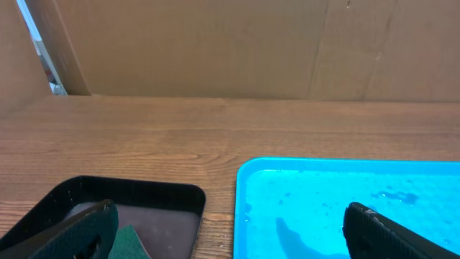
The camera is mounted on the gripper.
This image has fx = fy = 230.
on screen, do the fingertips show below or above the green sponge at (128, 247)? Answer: In the photo, the fingertips are above the green sponge at (128, 247).
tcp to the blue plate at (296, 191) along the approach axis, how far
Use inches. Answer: Roughly 7.3 inches.
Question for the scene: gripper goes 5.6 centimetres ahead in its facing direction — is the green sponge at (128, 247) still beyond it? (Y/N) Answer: Y
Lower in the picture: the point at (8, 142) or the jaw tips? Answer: The jaw tips are lower in the picture.
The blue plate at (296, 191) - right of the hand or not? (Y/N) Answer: Y
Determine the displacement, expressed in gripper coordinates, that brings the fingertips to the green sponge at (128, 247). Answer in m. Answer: It's 0.099 metres to the left, 0.129 metres down and 0.080 metres forward in the gripper's frame.
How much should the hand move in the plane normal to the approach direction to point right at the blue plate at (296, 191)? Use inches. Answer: The alignment correction needed for the blue plate at (296, 191) in the gripper's frame is 3.7 inches to the right and 5.9 inches down.
